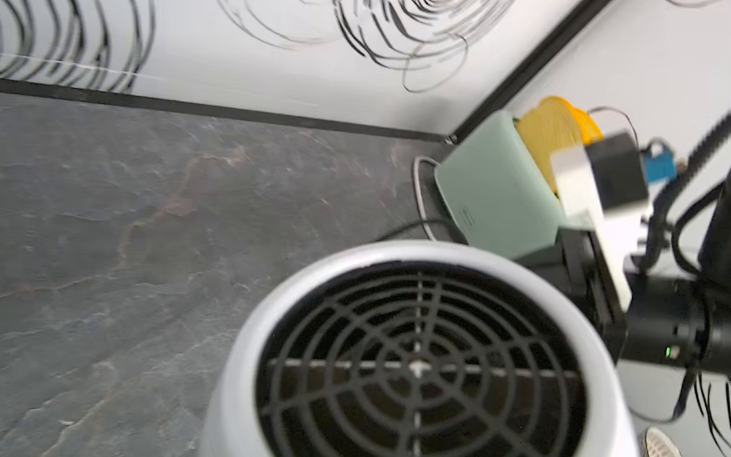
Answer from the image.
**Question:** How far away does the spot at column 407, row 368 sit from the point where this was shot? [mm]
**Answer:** 71 millimeters

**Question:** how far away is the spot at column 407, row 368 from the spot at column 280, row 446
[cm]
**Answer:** 2.2 centimeters

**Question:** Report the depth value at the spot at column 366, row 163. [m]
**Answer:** 0.650 meters

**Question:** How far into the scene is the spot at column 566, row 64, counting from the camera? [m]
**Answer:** 0.766 meters

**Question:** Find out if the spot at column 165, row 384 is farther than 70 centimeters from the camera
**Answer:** No

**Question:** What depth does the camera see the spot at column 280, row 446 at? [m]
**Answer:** 0.066 meters

